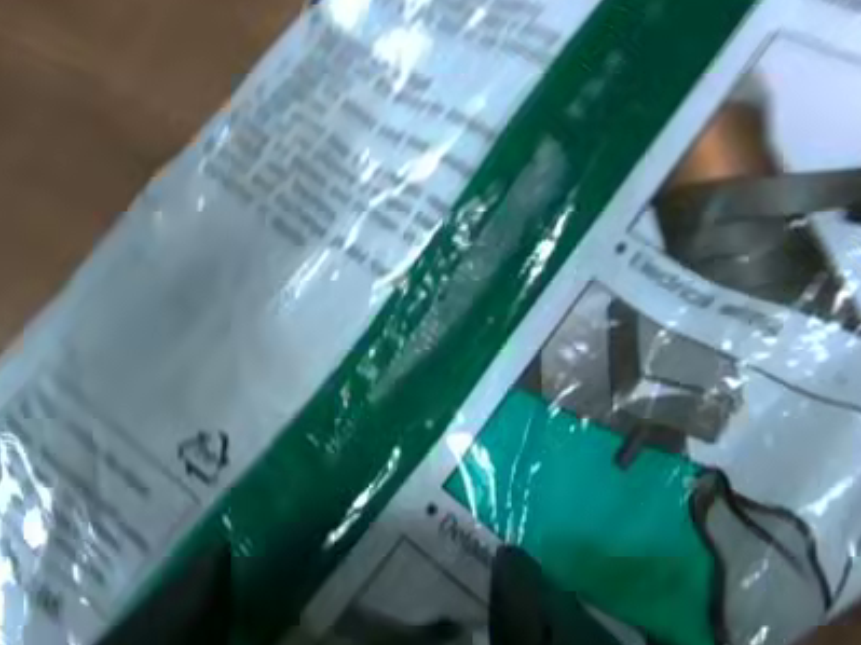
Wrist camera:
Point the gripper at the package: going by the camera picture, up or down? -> up
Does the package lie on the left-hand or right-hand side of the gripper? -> right
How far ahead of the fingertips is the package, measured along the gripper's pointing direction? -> 2.4 centimeters
